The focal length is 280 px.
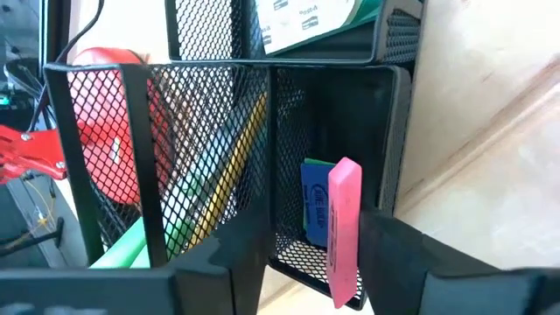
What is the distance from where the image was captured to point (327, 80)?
148 millimetres

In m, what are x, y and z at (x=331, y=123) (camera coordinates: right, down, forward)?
(0.026, -0.020, 0.153)

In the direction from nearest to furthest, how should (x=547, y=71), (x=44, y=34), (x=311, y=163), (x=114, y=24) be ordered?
(x=547, y=71)
(x=311, y=163)
(x=114, y=24)
(x=44, y=34)

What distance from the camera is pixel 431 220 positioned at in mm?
136

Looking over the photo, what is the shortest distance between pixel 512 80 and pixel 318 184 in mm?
93

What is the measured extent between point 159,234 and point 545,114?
0.148 meters

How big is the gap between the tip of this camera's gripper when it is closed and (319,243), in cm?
5.8

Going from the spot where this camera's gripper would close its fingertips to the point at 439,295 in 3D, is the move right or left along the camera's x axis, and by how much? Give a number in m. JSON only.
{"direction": "right", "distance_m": 0.019}

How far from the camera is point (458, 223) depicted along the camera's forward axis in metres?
0.129

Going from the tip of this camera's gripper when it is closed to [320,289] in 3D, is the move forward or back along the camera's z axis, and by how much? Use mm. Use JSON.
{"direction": "forward", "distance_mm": 32}

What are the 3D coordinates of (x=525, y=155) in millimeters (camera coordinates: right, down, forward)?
(95, -2, 109)

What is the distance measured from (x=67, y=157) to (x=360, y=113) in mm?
133

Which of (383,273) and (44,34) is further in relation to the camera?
(44,34)

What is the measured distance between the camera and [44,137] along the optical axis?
0.230 meters

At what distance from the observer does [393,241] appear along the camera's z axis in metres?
0.070

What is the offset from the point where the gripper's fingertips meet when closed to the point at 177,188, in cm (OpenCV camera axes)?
(-5.2, -0.8, 0.3)

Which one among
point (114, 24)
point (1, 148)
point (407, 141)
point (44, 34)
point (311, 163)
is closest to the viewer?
point (407, 141)

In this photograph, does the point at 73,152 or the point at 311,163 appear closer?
the point at 73,152

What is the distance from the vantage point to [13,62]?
331mm

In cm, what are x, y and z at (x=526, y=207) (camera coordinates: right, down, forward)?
(9.8, 1.9, 11.3)

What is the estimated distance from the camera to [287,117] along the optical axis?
5.83 inches

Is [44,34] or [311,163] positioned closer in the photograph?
[311,163]

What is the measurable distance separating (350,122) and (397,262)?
0.297 feet

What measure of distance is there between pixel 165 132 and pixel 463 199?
0.127 metres

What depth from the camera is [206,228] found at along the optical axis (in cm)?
12.8

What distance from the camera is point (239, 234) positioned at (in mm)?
74

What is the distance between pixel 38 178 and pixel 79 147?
417.4 centimetres
